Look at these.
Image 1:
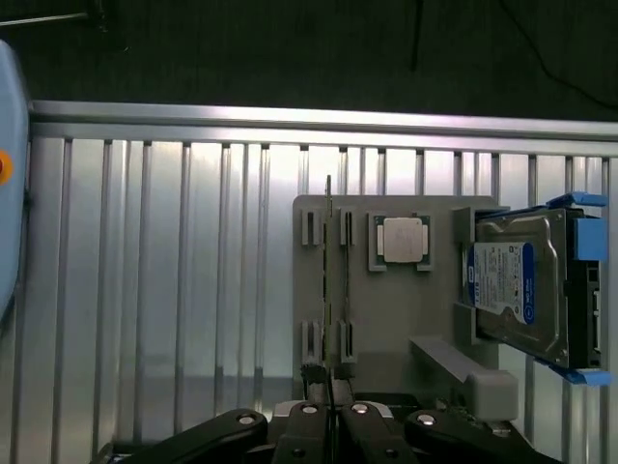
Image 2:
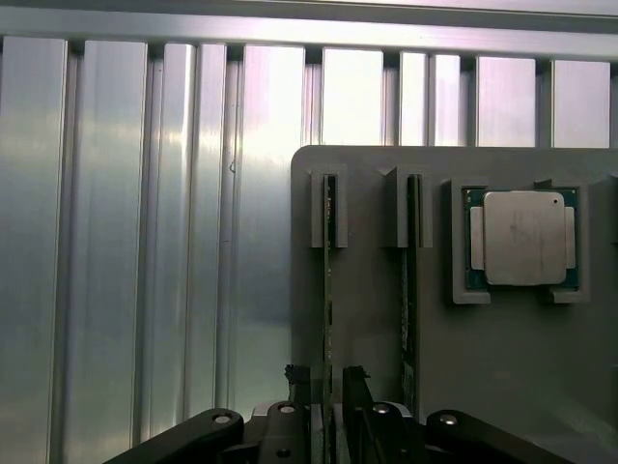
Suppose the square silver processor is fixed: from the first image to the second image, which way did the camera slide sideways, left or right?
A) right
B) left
B
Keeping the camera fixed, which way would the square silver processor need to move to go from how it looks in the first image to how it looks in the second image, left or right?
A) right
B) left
A
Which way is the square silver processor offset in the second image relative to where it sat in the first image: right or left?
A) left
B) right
B
